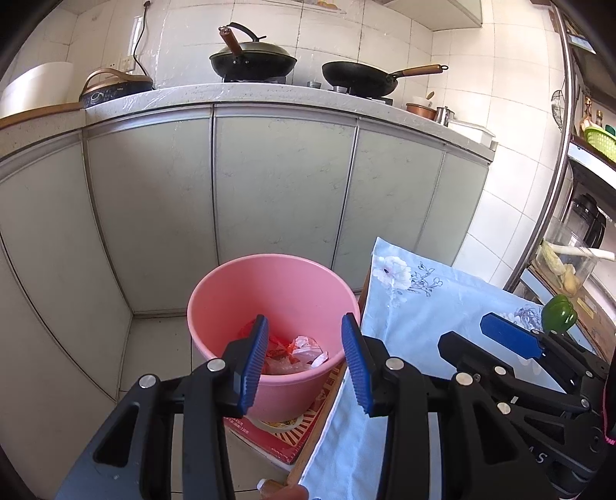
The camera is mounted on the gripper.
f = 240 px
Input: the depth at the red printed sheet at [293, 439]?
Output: 13.1 inches
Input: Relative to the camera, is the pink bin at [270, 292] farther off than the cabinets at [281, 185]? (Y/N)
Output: N
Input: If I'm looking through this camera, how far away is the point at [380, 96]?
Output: 29.9 inches
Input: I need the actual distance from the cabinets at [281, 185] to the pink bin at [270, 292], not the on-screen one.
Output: 13.7 inches
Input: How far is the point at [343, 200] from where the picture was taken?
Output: 28.3 inches
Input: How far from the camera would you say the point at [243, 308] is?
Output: 15.6 inches
